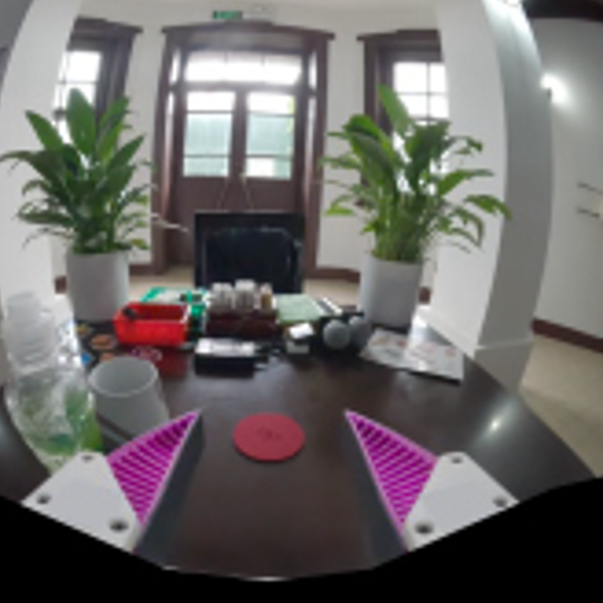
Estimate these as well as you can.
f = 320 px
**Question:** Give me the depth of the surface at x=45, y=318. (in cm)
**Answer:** Approx. 14.8 centimeters.

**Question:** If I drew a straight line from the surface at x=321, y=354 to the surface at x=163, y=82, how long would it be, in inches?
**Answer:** Approx. 142.0 inches.

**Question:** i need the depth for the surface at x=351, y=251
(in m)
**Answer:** Approx. 3.711 meters.

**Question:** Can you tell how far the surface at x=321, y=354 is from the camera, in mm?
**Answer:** Approx. 594 millimeters.

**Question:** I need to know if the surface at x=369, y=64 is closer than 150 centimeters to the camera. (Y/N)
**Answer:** N.

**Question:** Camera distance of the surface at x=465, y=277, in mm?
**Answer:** Approx. 1347 millimeters.

